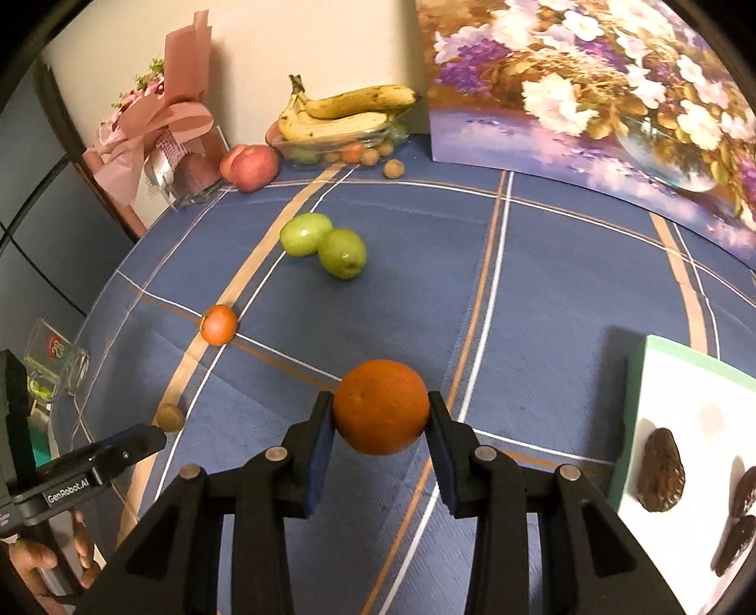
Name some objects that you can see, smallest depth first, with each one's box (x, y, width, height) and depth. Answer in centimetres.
1. green plum: [318, 228, 49, 52]; 22.2 cm
2. green plum: [280, 212, 53, 45]; 24.8 cm
3. yellow banana: [304, 85, 115, 34]; 28.3 cm
4. brown longan: [383, 159, 22, 20]; 30.6 cm
5. green plum: [391, 122, 17, 19]; 32.5 cm
6. clear fruit bowl: [266, 111, 142, 56]; 32.9 cm
7. yellow banana: [277, 77, 112, 65]; 33.2 cm
8. red apple: [230, 145, 49, 48]; 35.2 cm
9. green plum: [291, 148, 29, 17]; 36.6 cm
10. red apple: [220, 144, 28, 40]; 38.7 cm

